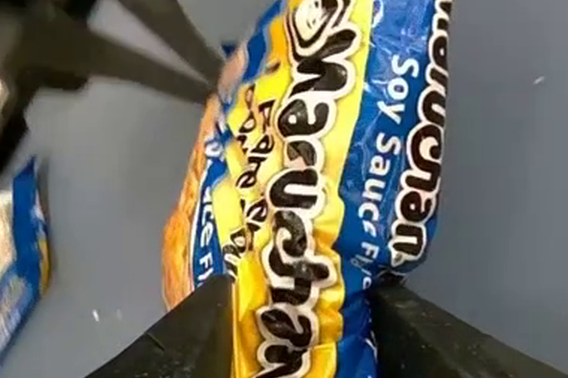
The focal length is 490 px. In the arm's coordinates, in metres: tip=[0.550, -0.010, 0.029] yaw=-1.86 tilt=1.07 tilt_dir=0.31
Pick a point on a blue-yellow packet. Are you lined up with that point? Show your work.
Blue-yellow packet: at (310, 189)
Spot straight below the gripper: (311, 301)
Gap right in the image ≈ 0.017 m
Gap up in the image ≈ 0.014 m
Image right, in the arm's axes = (cos(yaw), sin(yaw)) = (cos(-1.86), sin(-1.86)) = (-0.285, -0.958)
Image up, in the arm's axes = (-sin(yaw), cos(yaw)) = (0.958, -0.285)
Move = gap right × image right + gap up × image up = 0.017 × (-0.285, -0.958) + 0.014 × (0.958, -0.285) = (0.009, -0.020) m
New position = tip + move = (0.550, -0.010) + (0.009, -0.020) = (0.559, -0.030) m
Length of the move = √(0.009² + (-0.020)²) = 0.022 m
Lined up (within 0.02 m)? 0.022 ≥ 0.02, so no
